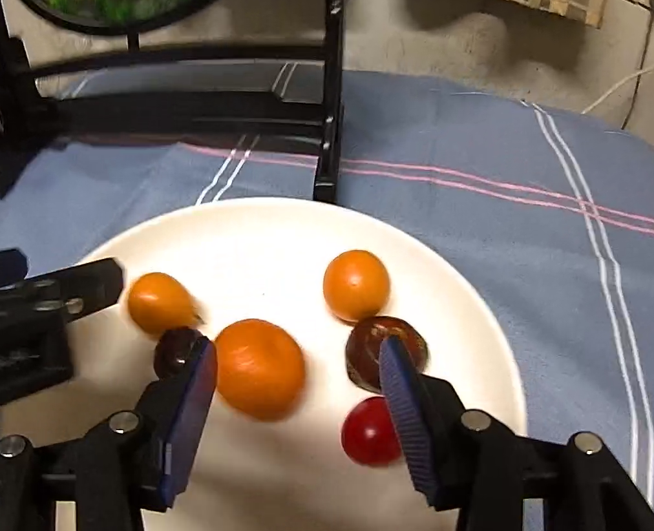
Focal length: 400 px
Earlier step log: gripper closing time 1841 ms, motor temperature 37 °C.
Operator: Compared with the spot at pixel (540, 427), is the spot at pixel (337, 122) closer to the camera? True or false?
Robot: False
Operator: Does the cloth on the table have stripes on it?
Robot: Yes, the cloth has stripes on it.
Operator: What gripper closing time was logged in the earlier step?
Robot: The logged gripper closing time was 1841 ms.
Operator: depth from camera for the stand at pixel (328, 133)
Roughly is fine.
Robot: 28cm
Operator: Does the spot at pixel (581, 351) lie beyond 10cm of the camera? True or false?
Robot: True
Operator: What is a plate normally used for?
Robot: Serving food
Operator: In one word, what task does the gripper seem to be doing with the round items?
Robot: Grasping
